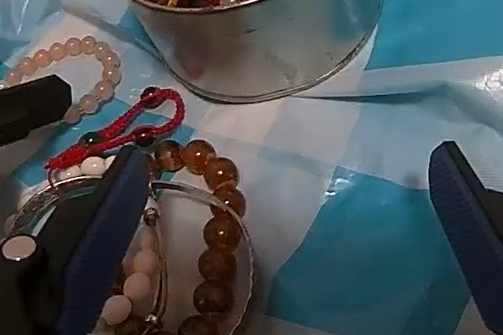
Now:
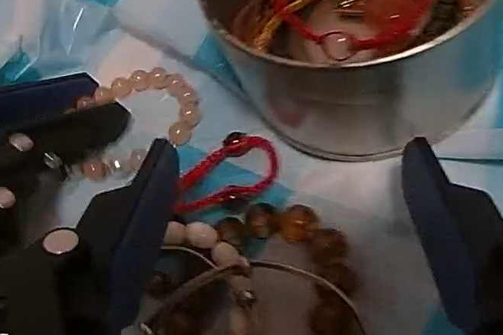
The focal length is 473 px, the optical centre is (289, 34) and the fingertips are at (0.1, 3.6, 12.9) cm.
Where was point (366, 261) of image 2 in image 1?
[253, 183]
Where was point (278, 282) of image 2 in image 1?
[178, 202]
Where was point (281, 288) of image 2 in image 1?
[179, 206]
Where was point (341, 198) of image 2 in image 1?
[234, 133]
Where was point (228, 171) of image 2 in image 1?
[144, 118]
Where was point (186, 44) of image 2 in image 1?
[112, 17]
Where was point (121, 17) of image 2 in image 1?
out of view
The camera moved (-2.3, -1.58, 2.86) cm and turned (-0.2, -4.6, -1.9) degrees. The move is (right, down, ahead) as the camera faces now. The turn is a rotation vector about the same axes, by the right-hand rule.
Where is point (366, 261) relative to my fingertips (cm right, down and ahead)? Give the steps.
Match in image 1: (253, 183)
Lens distortion: too large to triangulate
Depth ≈ 12.3 cm
Right of the camera ≈ 2.2 cm
Down from the camera ≈ 6.5 cm
Offset = (right, down, depth) - fingertips = (2.2, 6.5, 12.3) - (0.1, 3.6, 12.9) = (2.1, 2.9, -0.6) cm
Between the fingers? no
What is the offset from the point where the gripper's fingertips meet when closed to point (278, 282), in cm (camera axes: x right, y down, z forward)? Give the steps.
Match in image 1: (178, 202)
Lens distortion: too large to triangulate
Depth ≈ 12.0 cm
Right of the camera ≈ -0.3 cm
Down from the camera ≈ 7.0 cm
Offset = (right, down, depth) - fingertips = (-0.3, 7.0, 12.0) - (0.1, 3.6, 12.9) = (-0.4, 3.4, -0.9) cm
Between the fingers? no
